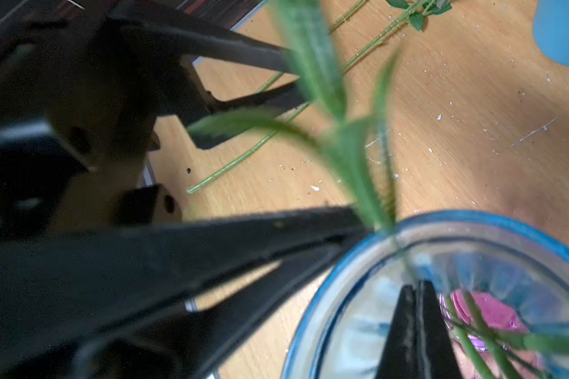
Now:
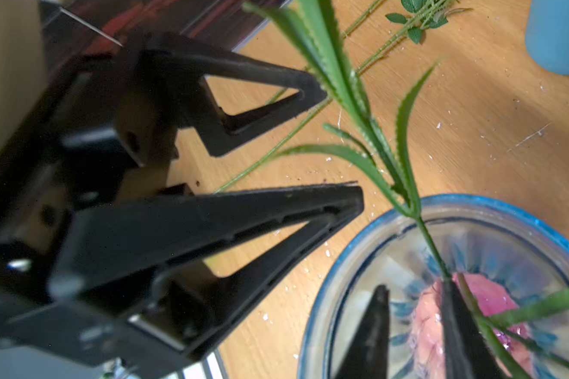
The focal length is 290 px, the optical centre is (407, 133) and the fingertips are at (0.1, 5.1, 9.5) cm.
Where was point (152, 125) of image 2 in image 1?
[115, 113]
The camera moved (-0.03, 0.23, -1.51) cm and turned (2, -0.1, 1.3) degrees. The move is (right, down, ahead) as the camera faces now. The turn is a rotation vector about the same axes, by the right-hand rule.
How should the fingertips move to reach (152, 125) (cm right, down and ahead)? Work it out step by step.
Match in image 1: (115, 113)
Lens distortion: small
Without the rotation = (115, 113) rotated by (-2, 0.1, -1.3) degrees = (116, 130)
Shift in x = 116 - 152 = -36 px
Pixels from centre = 116 - 407 = -291 px
Depth = (focal length · move right - pixels from centre · move ahead) / shift = (290 · (-0.03) - (-291) · (-1.51)) / (-36) = (-8.7 - 439.41) / (-36) = -448.11 / (-36) = 12.4 cm
Right of the camera = (x - centre x) · depth / focal length = (152 - 407) · 12.4 / 290 = -10.9 cm
Down from the camera = (y - centre y) · depth / focal length = (125 - 133) · 12.4 / 290 = -0.3 cm
From the fingertips = (right, down, depth) - fingertips = (-10.9, -0.3, 12.4) - (0.1, 5.1, 9.5) = (-11.0, -5.4, 2.9) cm
Between the fingers? no
